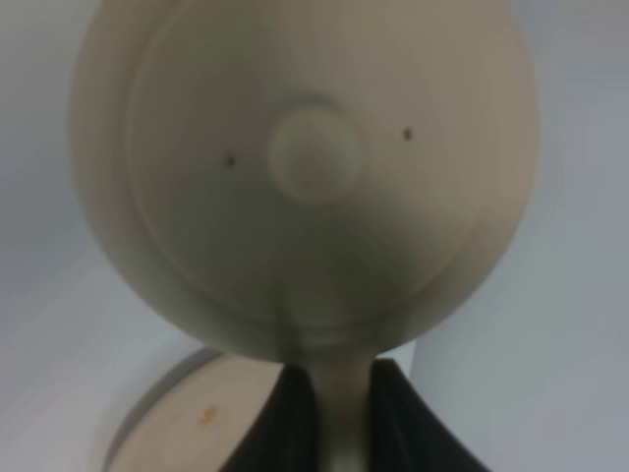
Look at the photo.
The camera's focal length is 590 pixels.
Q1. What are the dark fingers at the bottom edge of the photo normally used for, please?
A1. They are normally used for gripping and holding objects.

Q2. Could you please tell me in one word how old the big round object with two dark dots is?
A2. Unknown

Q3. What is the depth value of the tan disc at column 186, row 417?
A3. 11.3 inches.

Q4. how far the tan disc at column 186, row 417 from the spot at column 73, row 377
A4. 2.8 inches.

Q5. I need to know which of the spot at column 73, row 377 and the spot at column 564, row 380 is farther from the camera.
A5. The spot at column 564, row 380.

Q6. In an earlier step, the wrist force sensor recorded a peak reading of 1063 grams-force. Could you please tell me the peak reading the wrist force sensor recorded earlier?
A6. The wrist force sensor recorded a peak reading of 1063 grams-force.

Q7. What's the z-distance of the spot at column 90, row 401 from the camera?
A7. 9.6 inches.

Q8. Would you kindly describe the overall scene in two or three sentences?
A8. A large, round, beige-grey object with a circle at its center and two small dark dots fills much of the slightly blurry view. Dark gripper fingers and a pale, narrow piece between them appear at the bottom edge. Behind, on a pale grey-blue background, part of a round, light-colored object with a darker rim and a small orange mark can be seen at the lower left.

